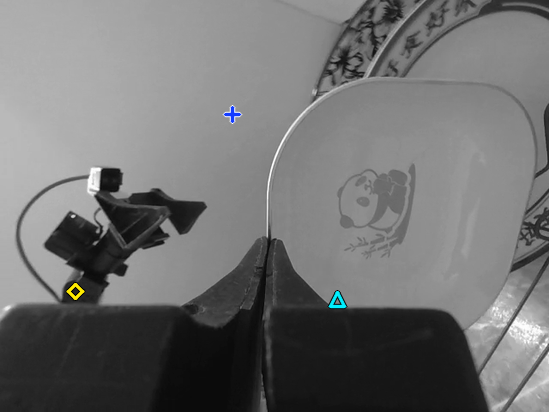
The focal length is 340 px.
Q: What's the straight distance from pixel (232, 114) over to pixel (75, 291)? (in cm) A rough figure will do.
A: Around 53 cm
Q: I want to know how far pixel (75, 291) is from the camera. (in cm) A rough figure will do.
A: Around 56 cm
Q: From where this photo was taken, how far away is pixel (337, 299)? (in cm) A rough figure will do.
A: Around 19 cm
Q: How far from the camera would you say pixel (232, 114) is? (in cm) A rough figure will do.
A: Around 86 cm
